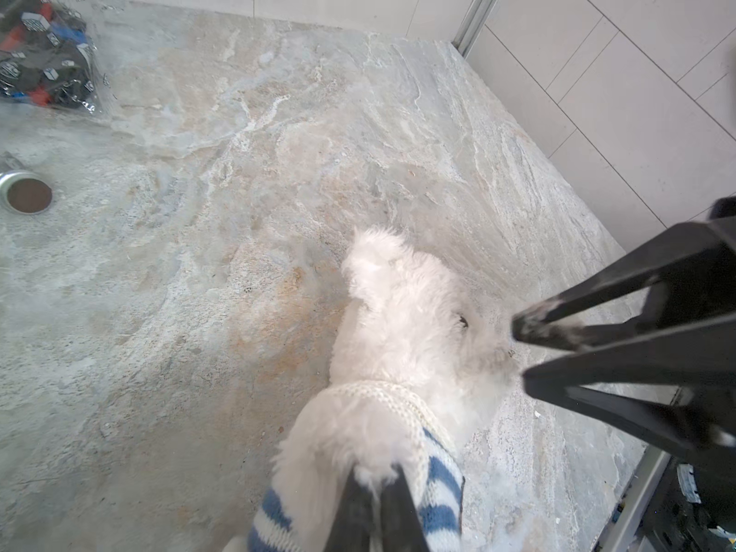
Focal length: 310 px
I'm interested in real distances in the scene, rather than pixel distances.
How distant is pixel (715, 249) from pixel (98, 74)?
47.3 cm

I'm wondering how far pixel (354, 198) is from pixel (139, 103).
22.5 cm

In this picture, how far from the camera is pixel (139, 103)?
31.7 cm

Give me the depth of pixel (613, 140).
55.1 cm

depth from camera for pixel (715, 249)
11.5 cm

